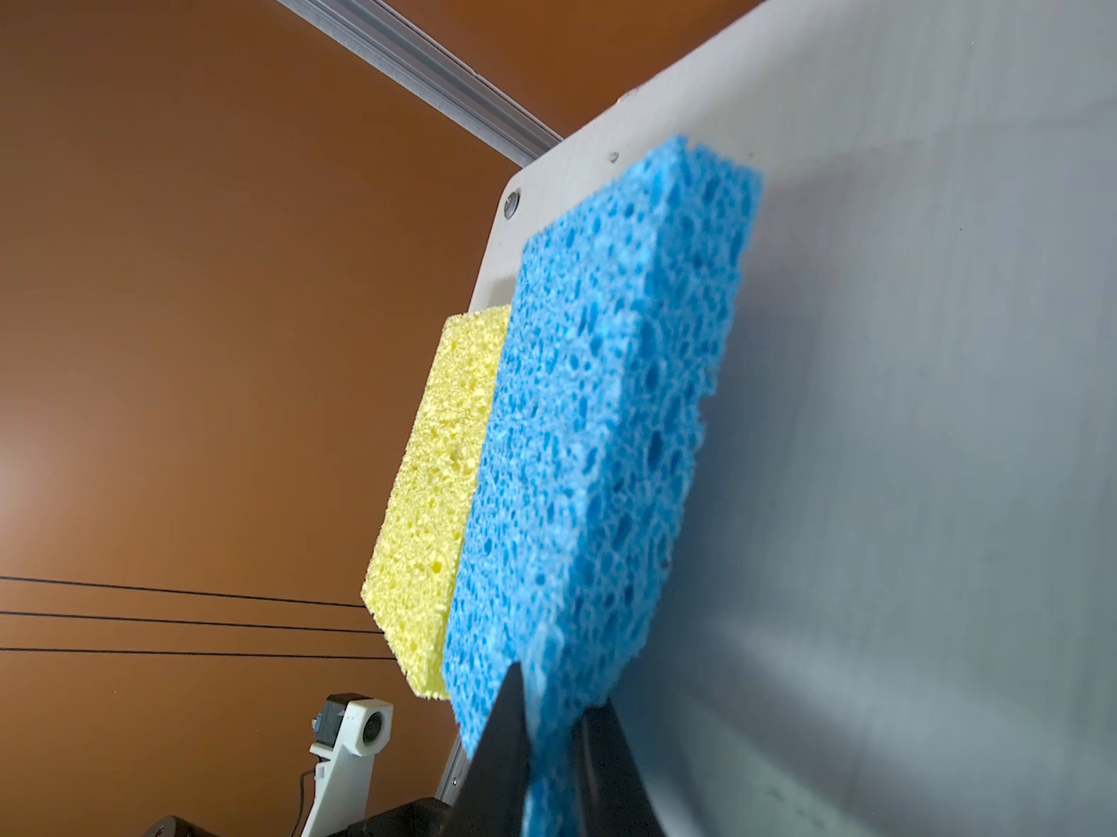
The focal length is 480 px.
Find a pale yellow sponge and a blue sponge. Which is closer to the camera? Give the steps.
Pale yellow sponge: at (413, 568), depth ~ 17.1 cm
Blue sponge: at (630, 278), depth ~ 7.4 cm
Compare the depths: 7.4 < 17.1
Closer to the camera: blue sponge
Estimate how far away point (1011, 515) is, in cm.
6.1
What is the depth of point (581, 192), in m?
0.178
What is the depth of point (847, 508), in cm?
7.7
